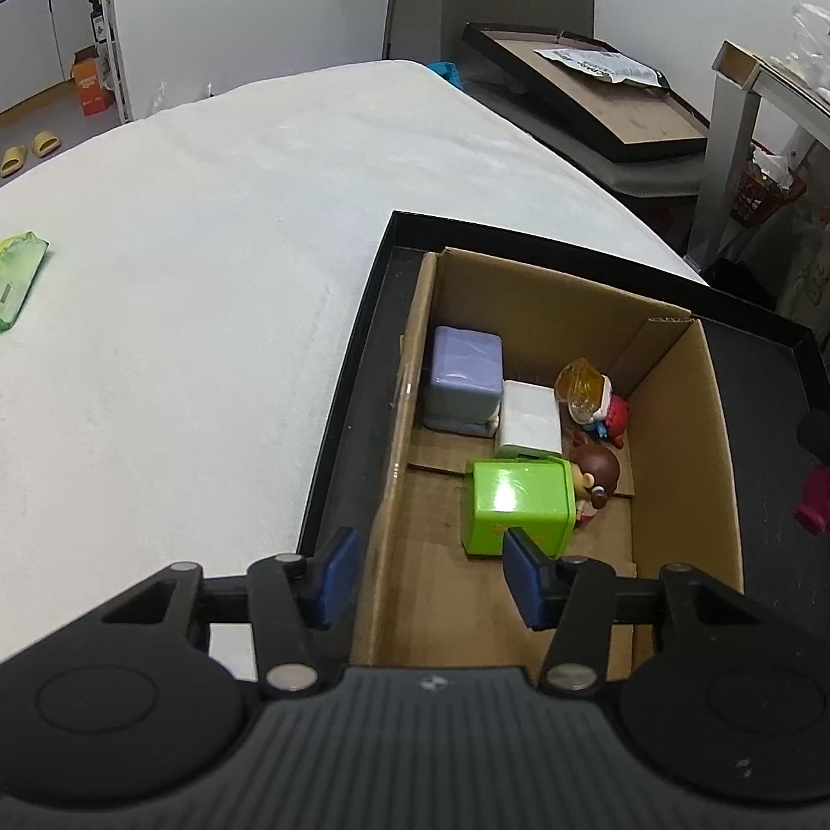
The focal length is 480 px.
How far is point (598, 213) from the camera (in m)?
0.405
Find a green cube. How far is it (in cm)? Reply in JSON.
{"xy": [517, 502], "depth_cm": 20.8}
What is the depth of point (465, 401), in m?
0.237
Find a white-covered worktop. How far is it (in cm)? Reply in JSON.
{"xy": [180, 304], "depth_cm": 29.5}
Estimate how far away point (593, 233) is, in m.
0.390
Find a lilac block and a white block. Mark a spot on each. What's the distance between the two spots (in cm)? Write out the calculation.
Lilac block: pixel (467, 375), depth ≈ 23.2 cm
White block: pixel (527, 419), depth ≈ 25.1 cm
Offset across the image ≈ 4.0 cm
Depth offset = 25.1 − 23.2 = 1.9 cm
Distance = √(offset across the image² + depth offset²) = √(4.0² + 1.9²) = 4.4 cm
